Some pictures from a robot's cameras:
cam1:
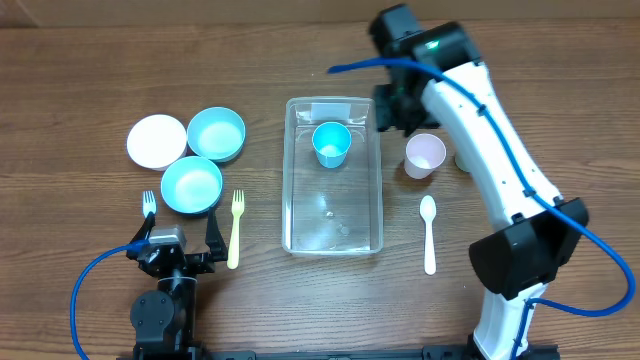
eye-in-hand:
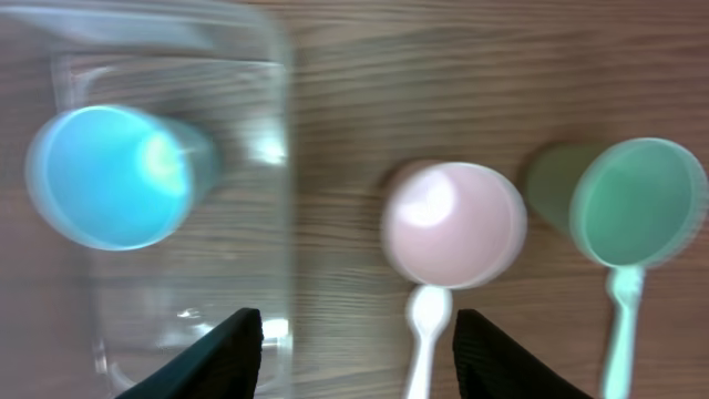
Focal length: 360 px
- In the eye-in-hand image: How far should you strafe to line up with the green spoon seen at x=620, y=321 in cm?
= right by 23.5
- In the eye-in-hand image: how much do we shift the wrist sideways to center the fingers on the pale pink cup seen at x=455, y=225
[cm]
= right by 6.5
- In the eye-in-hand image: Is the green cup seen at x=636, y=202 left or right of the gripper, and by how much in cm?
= right by 18.8
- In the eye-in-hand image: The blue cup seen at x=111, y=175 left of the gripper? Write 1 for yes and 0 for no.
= 1
